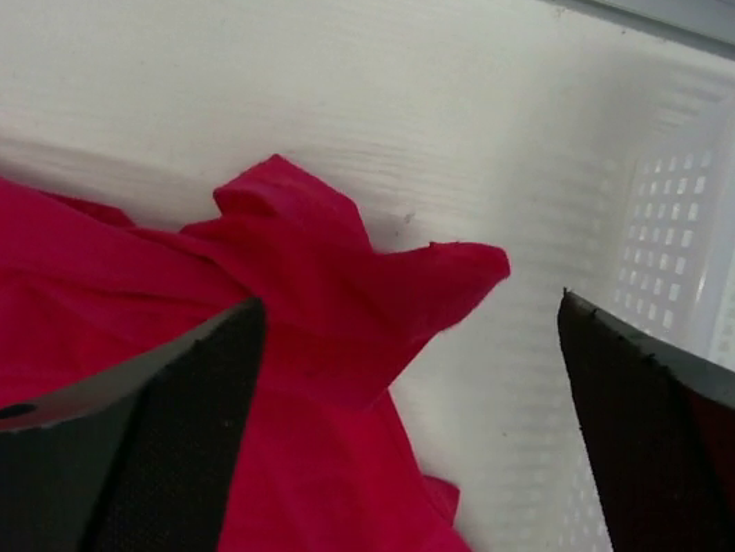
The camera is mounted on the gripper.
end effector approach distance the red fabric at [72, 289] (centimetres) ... 2.9
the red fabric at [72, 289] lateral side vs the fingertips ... left
